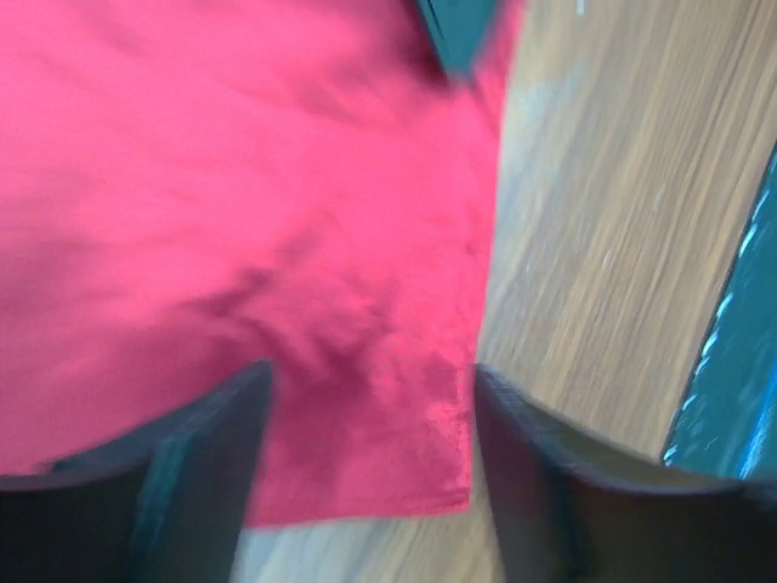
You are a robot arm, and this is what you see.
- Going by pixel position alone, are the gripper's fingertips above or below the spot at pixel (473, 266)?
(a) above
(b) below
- (b) below
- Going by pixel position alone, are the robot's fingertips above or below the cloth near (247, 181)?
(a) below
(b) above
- (a) below
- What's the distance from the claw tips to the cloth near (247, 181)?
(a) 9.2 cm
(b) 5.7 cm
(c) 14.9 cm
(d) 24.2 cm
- (a) 9.2 cm
